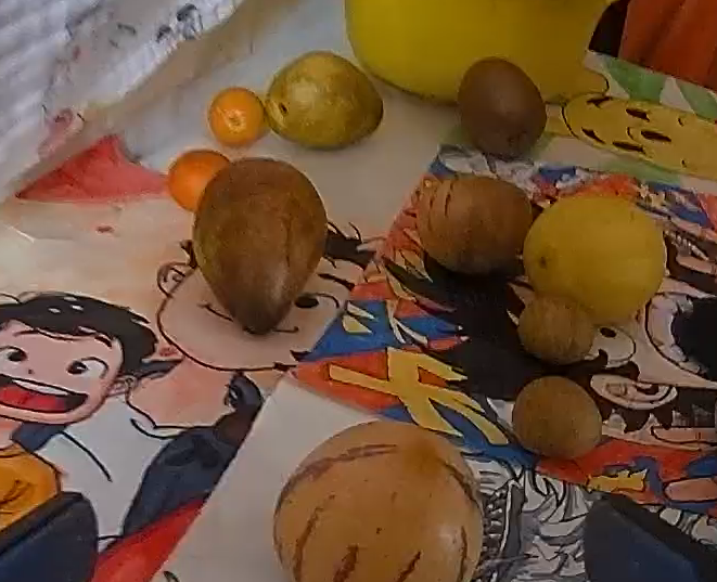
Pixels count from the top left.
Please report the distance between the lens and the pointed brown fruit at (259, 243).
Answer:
About 11.3 inches from the camera.
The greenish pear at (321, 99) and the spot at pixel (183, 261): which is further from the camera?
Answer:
The greenish pear at (321, 99) is further away.
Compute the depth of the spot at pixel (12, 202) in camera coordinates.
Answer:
13.1 inches.
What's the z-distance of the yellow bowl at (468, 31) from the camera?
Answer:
About 18.6 inches.
